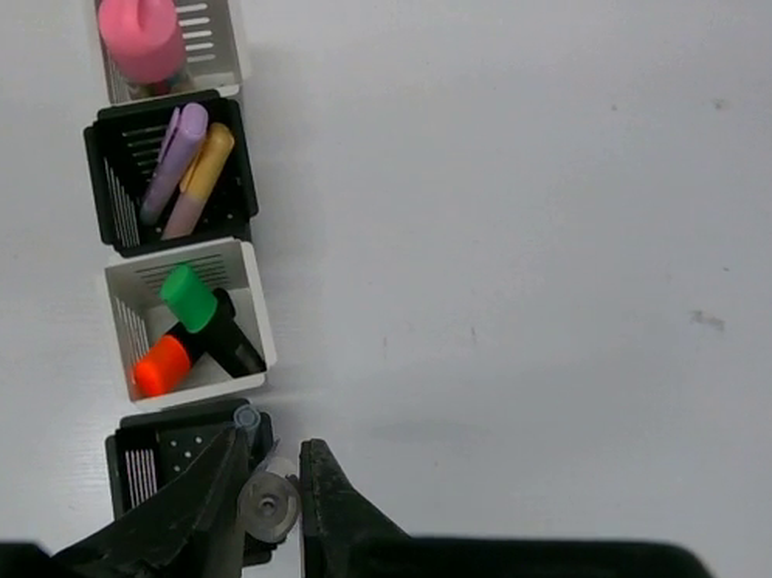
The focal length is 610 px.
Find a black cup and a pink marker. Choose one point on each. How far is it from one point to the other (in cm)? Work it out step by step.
Black cup: pixel (144, 461), depth ≈ 37.2 cm
Pink marker: pixel (143, 34), depth ≈ 31.3 cm
Difference in the image plane ≈ 22.9 cm
Depth difference = 37.2 − 31.3 = 5.9 cm
Straight-line distance = √(difference in the image plane² + depth difference²) = √(22.9² + 5.9²) = 23.6 cm
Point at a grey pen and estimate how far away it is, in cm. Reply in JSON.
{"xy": [262, 504], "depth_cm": 12.2}
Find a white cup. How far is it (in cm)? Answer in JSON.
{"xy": [135, 302], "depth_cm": 38.8}
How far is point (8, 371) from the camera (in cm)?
42.1
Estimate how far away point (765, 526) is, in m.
0.43
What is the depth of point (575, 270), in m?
0.44
